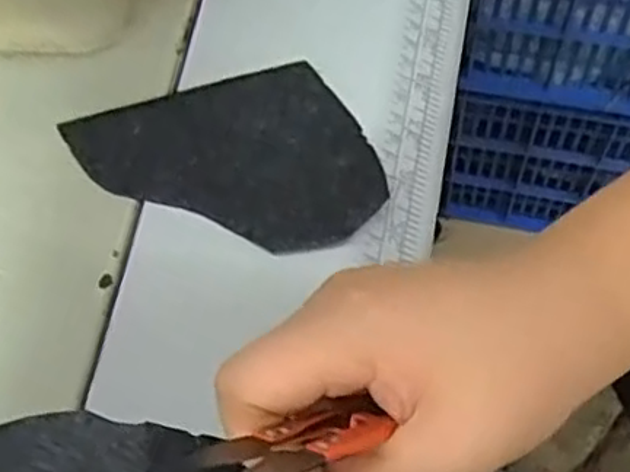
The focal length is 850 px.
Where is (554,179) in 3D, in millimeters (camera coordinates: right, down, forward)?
(285, -65, 1022)

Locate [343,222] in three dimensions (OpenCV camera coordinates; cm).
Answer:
(1.2, -0.5, 34.9)

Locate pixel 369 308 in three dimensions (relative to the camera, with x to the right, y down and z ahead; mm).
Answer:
(15, 20, 235)

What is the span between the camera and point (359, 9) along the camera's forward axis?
15.66 inches

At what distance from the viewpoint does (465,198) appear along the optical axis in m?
1.079

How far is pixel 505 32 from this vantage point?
0.812 meters

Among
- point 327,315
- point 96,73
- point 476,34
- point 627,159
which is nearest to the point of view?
point 327,315

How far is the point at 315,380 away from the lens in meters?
0.230

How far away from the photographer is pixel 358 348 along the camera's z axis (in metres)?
0.232

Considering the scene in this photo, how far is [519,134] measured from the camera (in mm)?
943

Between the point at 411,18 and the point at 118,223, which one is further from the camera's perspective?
the point at 411,18

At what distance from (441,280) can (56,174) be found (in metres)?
0.200

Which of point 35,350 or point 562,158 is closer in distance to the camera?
point 35,350

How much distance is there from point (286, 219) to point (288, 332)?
0.122 m

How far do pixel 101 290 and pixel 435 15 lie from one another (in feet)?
0.666

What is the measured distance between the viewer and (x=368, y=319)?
23.3 cm

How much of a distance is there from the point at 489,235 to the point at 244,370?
921mm

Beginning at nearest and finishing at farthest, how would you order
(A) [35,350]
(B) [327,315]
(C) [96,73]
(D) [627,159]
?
1. (B) [327,315]
2. (A) [35,350]
3. (C) [96,73]
4. (D) [627,159]

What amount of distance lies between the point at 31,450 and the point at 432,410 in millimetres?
118

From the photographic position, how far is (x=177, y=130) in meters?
0.376

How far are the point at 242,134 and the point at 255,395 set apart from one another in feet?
0.561

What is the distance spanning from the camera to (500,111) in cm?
91.0

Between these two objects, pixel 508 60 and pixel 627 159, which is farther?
pixel 627 159
